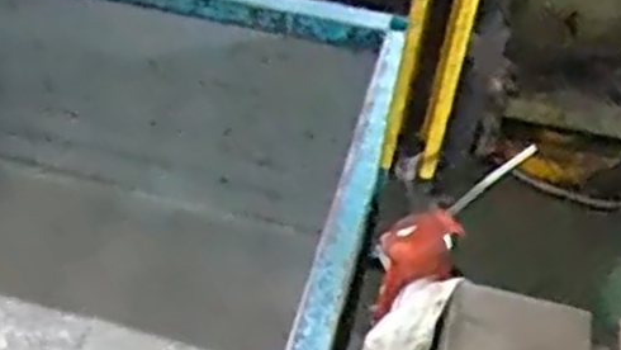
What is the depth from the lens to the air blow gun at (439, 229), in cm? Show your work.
Edges: (535, 145), (373, 322)
Physical span across the view ~ 20.7 cm
Span in the image = sqrt((535 - 373)**2 + (322 - 145)**2) = 240 px
Focal length ~ 970 px
Distance = focal length * physical span / span in the image = 970 * 20.7 / 240 = 83.7 cm
